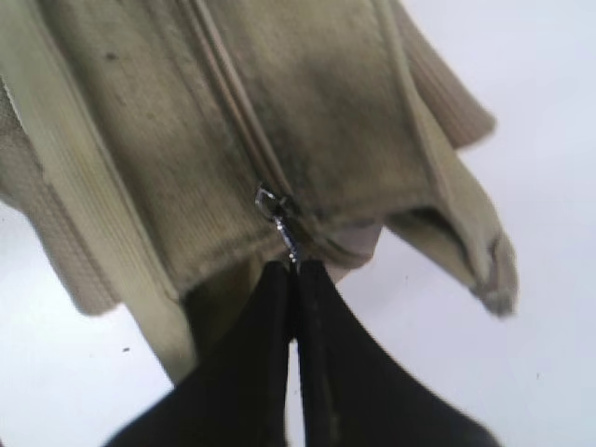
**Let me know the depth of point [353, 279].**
About 11.5 inches

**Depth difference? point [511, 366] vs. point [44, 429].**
About 1.9 inches

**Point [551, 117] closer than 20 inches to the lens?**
Yes

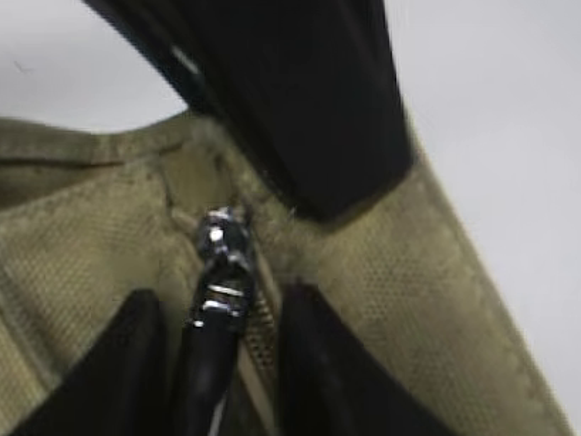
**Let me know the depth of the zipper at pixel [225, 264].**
About 5.2 inches

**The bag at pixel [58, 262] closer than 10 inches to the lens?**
Yes

